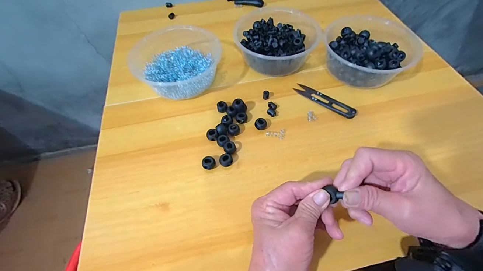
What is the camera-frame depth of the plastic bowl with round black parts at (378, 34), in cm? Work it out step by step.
Edge pixels: (326, 51), (422, 51)
True size across the line of sight ≈ 16.2 cm
Size in the image = 422 - 326 = 96 px
Focal length ≈ 220 px
Distance = focal length * true size / size in the image = 220 * 16.2 / 96 = 37.1 cm
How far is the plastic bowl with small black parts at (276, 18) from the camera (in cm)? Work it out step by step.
Edge pixels: (233, 37), (321, 37)
True size across the line of sight ≈ 15.9 cm
Size in the image = 321 - 233 = 88 px
Distance = focal length * true size / size in the image = 220 * 15.9 / 88 = 39.8 cm
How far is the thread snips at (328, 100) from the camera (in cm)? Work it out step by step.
Edge pixels: (293, 88), (354, 117)
True size across the line of sight ≈ 10.5 cm
Size in the image = sqrt((354 - 293)^2 + (117 - 88)^2) = 68 px
Distance = focal length * true size / size in the image = 220 * 10.5 / 68 = 34.0 cm
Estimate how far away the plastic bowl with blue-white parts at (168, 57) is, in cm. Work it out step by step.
Edge pixels: (127, 60), (220, 60)
True size across the line of sight ≈ 15.7 cm
Size in the image = 220 - 127 = 93 px
Distance = focal length * true size / size in the image = 220 * 15.7 / 93 = 37.1 cm
